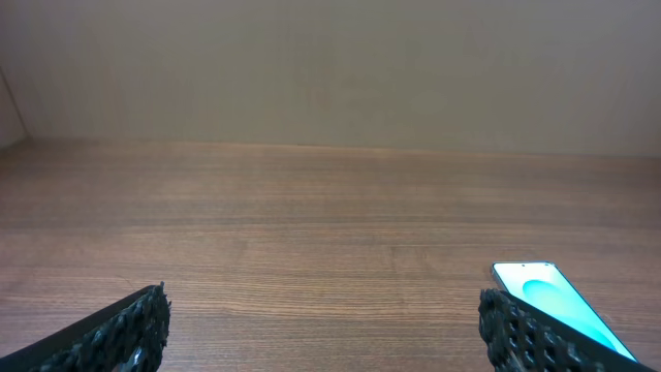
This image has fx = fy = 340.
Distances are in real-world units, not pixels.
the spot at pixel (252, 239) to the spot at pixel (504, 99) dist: 49.5 cm
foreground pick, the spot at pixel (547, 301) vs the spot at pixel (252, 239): The spot at pixel (547, 301)
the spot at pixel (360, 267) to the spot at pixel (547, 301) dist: 17.9 cm
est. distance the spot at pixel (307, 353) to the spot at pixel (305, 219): 18.4 cm
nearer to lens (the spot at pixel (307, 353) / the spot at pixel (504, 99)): The spot at pixel (307, 353)
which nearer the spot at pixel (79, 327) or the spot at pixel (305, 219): The spot at pixel (79, 327)
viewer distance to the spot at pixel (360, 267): 35.5 cm
